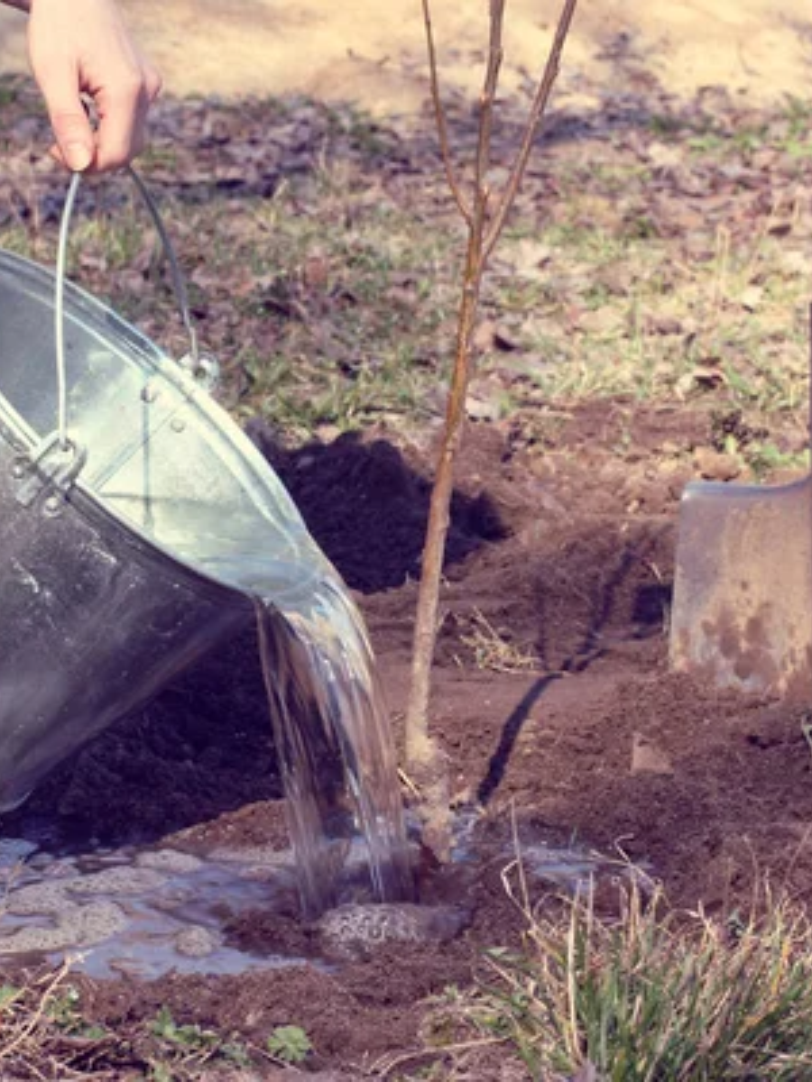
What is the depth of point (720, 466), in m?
4.520
